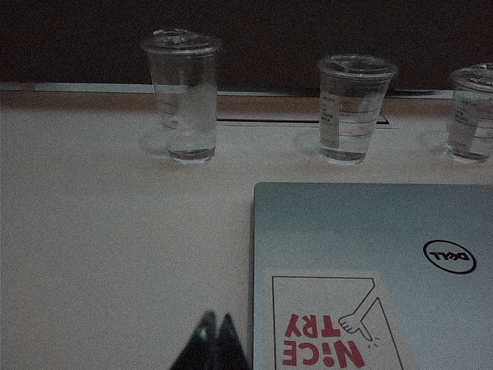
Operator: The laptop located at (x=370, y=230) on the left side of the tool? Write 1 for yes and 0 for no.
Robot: 0
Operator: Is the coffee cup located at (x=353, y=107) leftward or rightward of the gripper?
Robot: right
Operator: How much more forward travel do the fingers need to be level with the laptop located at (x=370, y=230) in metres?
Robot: 0.196 m
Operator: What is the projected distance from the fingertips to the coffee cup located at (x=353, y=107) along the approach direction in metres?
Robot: 0.345 m
